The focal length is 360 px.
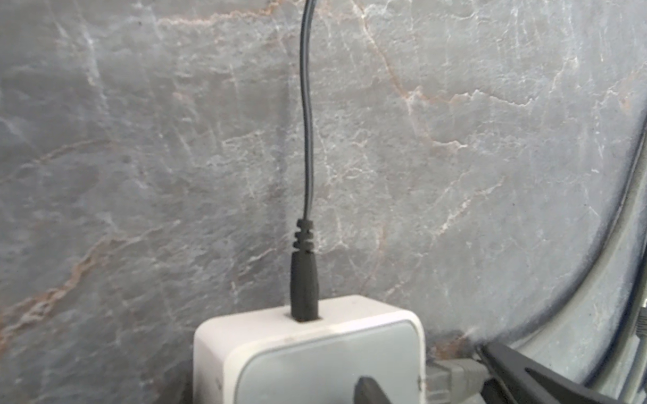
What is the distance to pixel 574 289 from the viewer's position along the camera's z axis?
0.244m

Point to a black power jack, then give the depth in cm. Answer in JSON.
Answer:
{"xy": [304, 283], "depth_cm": 10.2}

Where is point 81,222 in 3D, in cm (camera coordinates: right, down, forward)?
(-5.9, 0.5, 7.9)

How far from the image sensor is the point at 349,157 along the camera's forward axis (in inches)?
5.22

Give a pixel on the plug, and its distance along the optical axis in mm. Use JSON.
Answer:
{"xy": [452, 375], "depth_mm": 144}

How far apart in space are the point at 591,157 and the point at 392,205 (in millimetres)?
181

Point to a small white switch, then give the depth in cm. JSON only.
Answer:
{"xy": [299, 383], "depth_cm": 8.9}

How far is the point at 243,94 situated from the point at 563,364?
0.779ft

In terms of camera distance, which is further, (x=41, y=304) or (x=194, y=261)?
(x=194, y=261)

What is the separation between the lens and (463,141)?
0.573 feet

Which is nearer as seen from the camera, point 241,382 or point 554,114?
point 241,382

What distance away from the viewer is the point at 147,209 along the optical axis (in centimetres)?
8.8

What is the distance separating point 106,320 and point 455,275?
0.464 feet

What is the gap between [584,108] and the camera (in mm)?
252

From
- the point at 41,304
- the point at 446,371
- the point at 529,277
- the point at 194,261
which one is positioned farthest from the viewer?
the point at 529,277

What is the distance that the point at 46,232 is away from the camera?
74 millimetres

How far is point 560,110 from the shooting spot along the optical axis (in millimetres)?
232

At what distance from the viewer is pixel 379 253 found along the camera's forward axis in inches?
5.59

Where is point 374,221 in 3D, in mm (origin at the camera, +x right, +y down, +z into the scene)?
(18, 7, 140)

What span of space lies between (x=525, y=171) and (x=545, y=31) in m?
0.076
